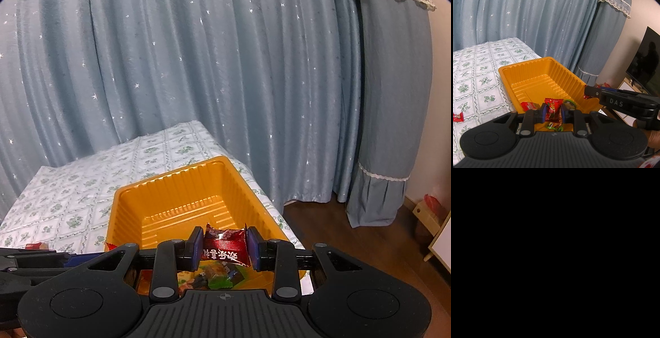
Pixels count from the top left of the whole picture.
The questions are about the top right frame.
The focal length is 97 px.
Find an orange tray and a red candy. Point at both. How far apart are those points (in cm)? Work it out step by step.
Orange tray: at (535, 72), depth ≈ 36.0 cm
Red candy: at (553, 109), depth ≈ 14.5 cm
Difference in the image plane ≈ 10.4 cm
Depth difference = 36.0 - 14.5 = 21.5 cm
Distance = √(difference in the image plane² + depth difference²) = √(10.4² + 21.5²) = 23.9 cm
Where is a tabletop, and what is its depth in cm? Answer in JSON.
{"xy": [479, 72], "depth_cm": 31.0}
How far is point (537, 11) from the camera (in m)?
0.696
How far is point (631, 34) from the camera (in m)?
0.881
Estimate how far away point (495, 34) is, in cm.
60.2
